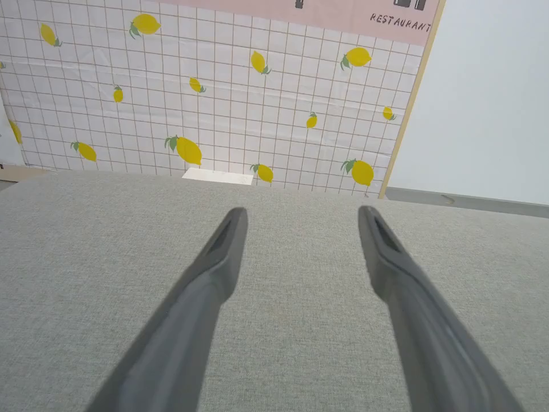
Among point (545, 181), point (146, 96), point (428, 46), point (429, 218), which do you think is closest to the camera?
point (429, 218)

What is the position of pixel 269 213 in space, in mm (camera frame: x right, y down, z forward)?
(-7, 9, 390)

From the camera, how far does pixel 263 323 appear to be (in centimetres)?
23.8

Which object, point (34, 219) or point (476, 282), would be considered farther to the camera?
point (34, 219)

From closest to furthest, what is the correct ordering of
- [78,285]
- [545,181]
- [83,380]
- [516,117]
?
[83,380] → [78,285] → [516,117] → [545,181]

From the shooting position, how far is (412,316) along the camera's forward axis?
80mm

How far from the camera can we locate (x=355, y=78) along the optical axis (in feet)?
2.679

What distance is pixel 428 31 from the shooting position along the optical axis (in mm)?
745

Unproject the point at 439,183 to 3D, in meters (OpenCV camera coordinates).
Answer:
(0.721, -0.099, 1.187)

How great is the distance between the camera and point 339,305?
259 millimetres

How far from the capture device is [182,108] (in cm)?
88.7

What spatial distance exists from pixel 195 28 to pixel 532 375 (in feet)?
3.101

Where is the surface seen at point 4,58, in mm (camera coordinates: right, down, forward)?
(-802, -437, 821)

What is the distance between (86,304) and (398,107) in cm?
91.1

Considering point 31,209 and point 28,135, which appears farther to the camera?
point 28,135

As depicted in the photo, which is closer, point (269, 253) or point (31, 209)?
point (269, 253)

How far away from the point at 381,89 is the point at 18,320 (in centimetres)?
91.9

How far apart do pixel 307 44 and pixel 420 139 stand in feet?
2.013

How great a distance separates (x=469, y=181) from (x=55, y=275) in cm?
140.5

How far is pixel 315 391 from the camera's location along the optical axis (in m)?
0.196

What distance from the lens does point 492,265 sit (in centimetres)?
33.2

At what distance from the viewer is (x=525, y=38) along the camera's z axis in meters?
0.880

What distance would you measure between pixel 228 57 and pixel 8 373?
0.821 meters
